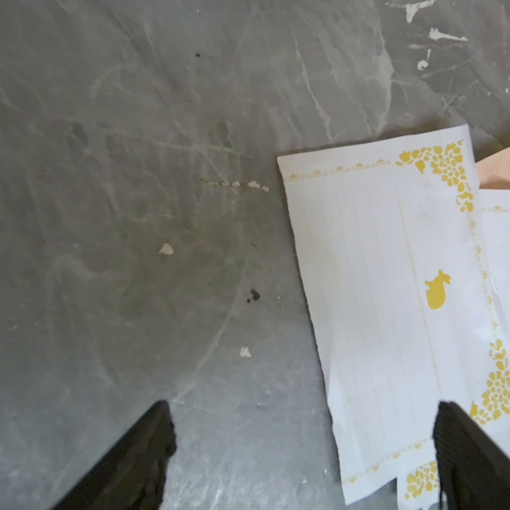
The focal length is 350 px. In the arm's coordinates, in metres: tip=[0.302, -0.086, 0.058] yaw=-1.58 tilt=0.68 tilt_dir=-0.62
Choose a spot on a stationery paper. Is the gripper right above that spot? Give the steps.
Stationery paper: at (381, 201)
Where the gripper would land: (249, 368)
Error right in the picture: about 0.063 m
Error up in the picture: about 0.067 m
Picture right, in the arm's axes = (cos(yaw), sin(yaw)) = (cos(-1.58), sin(-1.58)) = (-0.009, -1.000)
Picture up, in the arm's axes = (-sin(yaw), cos(yaw)) = (1.000, -0.009)
Move = error right * picture right + error up * picture up = 0.063 * (-0.009, -1.000) + 0.067 * (1.000, -0.009) = (0.066, -0.064) m
Target = tip + move = (0.302, -0.086) + (0.066, -0.064) = (0.368, -0.150) m
Length of the move = sqrt(0.066^2 + (-0.064)^2) = 0.092 m
Lined up (within 0.02 m)? 0.092 >= 0.02, so no
